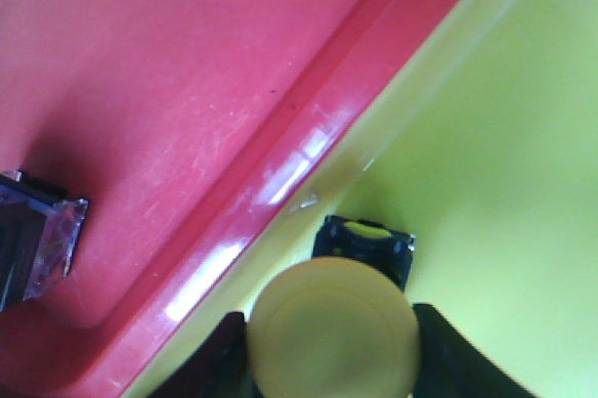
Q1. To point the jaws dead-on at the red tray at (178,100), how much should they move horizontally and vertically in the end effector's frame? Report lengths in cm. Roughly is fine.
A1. 5 centimeters left, 5 centimeters up

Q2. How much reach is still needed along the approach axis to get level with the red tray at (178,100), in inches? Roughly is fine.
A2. 3 inches

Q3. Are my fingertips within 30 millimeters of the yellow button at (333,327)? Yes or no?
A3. Yes

